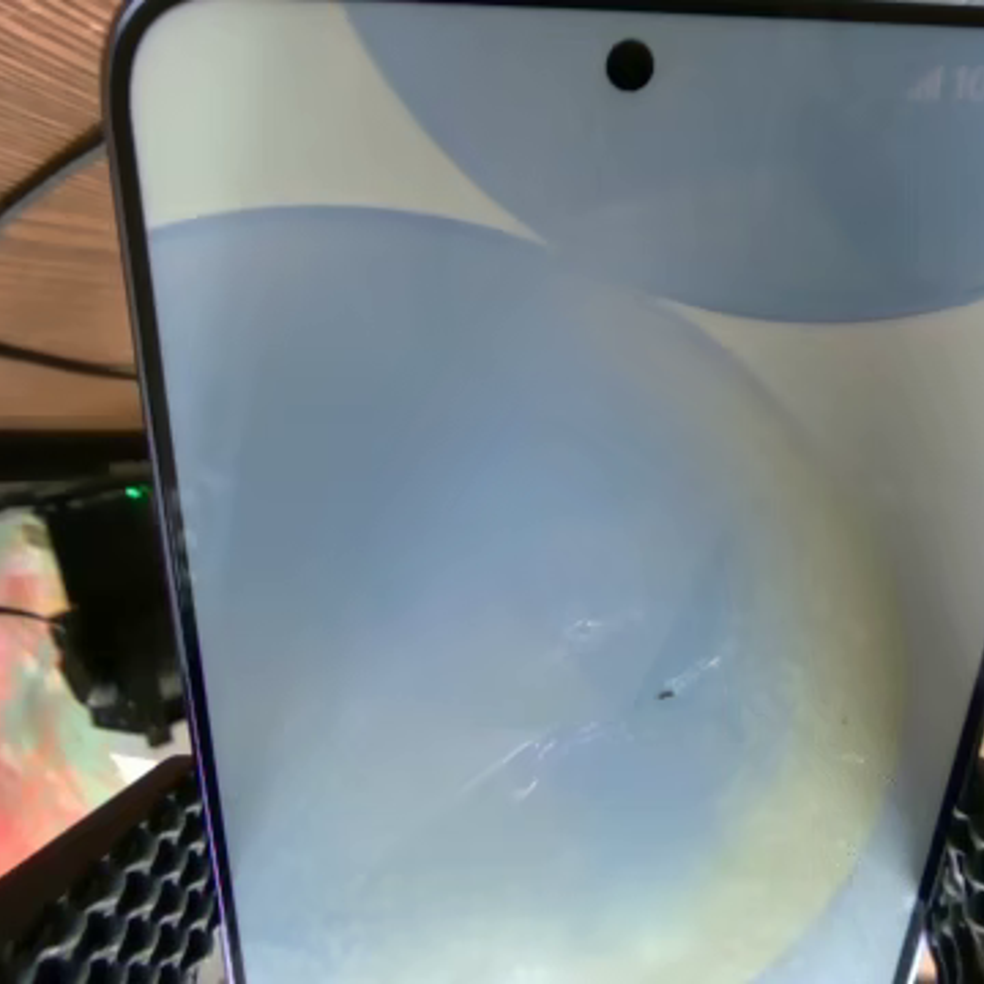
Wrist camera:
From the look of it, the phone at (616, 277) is 2.7 inches from the camera.
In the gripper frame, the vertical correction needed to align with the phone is 2.2 inches up.
